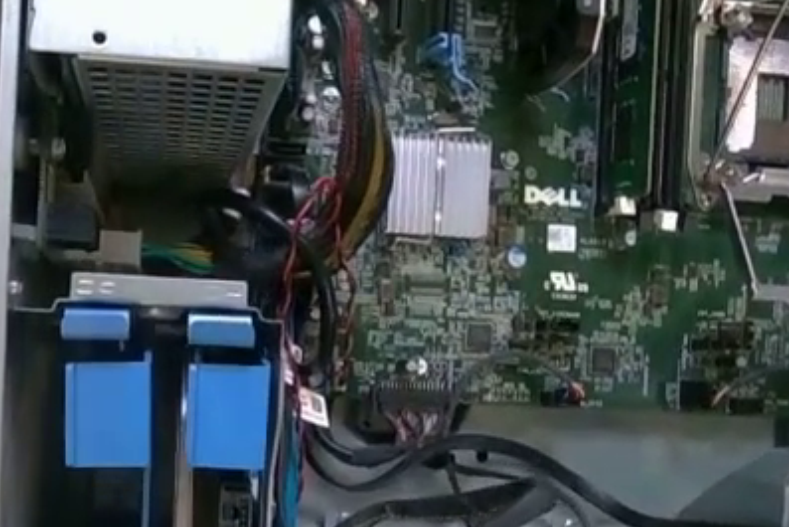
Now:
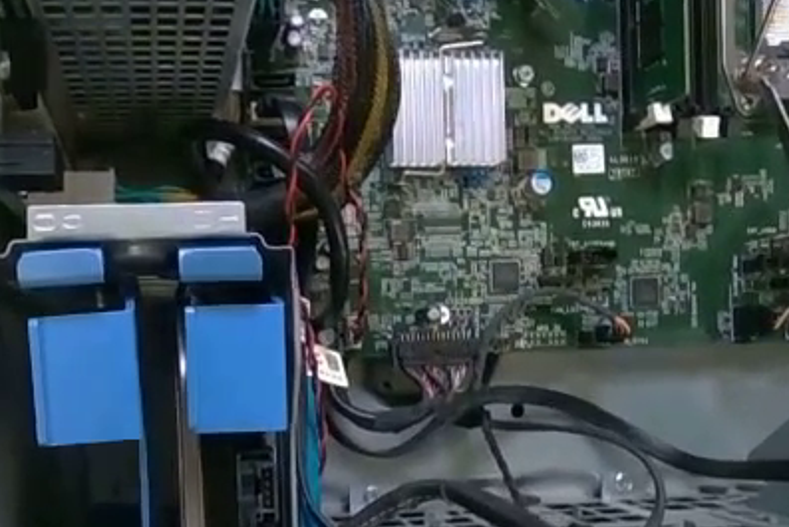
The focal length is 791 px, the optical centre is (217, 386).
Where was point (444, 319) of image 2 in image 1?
[421, 370]
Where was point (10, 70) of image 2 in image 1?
[65, 153]
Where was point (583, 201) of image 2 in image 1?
[554, 276]
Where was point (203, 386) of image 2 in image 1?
[199, 430]
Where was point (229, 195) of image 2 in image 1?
[238, 254]
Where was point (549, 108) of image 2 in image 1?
[530, 190]
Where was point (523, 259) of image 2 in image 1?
[496, 323]
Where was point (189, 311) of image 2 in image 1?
[193, 368]
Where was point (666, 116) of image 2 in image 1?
[630, 209]
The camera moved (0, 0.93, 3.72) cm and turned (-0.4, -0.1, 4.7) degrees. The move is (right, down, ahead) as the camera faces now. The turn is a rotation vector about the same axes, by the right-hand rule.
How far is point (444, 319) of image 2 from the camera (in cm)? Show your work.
Match in image 1: (421, 370)
Lens distortion: small
Without the rotation = (421, 370) rotated by (0.4, 0.1, -4.7) degrees = (420, 348)
Shift in y = 348 - 319 = 29 px
Pixels from centre = 348 - 386 = -38 px
Depth = (focal length × move down - pixels from centre × move ahead) / shift = (791 × 0.93 - (-38) × 3.72) / 29 = (735.63 - (-141.36)) / 29 = 876.99 / 29 = 30.2 cm
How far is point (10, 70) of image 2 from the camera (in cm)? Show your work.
Match in image 1: (65, 153)
Lens distortion: small
Without the rotation = (65, 153) rotated by (0.4, 0.1, -4.7) degrees = (47, 160)
Shift in y = 160 - 70 = 90 px
Pixels from centre = 160 - 386 = -226 px
Depth = (focal length × move down - pixels from centre × move ahead) / shift = (791 × 0.93 - (-226) × 3.72) / 90 = (735.63 - (-840.72)) / 90 = 1576.35 / 90 = 17.5 cm
